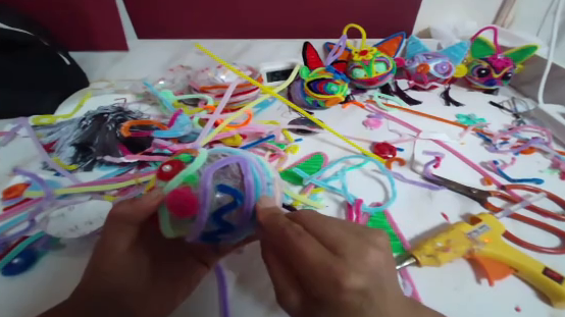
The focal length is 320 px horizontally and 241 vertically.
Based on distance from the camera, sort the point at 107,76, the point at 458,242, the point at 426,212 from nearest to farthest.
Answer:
the point at 458,242
the point at 426,212
the point at 107,76

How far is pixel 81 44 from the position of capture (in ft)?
1.781

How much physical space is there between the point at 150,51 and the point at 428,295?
2.030 ft

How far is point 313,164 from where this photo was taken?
1.312 ft

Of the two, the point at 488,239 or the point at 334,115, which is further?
the point at 334,115

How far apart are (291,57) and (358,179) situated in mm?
327

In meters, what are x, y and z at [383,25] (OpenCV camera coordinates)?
(0.198, -0.343, 0.562)

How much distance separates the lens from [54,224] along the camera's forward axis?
0.317 m

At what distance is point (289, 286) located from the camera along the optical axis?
0.193m

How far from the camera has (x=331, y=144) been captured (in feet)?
1.425

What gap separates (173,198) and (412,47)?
0.531m

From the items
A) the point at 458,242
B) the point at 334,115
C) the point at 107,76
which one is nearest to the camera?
the point at 458,242

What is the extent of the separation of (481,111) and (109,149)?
0.538m

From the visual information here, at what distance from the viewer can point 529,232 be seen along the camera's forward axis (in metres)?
0.310

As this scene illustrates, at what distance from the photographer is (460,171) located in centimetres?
37.5

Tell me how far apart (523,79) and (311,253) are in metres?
0.603

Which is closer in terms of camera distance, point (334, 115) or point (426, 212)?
point (426, 212)

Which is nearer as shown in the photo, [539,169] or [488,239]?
[488,239]

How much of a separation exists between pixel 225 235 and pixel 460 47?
53.7cm

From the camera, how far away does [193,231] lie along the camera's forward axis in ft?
0.707

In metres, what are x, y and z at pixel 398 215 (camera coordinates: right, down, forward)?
(0.128, 0.080, 0.347)

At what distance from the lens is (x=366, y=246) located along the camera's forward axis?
7.07 inches

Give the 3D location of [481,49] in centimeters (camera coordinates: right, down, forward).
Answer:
(35.7, -25.4, 49.7)
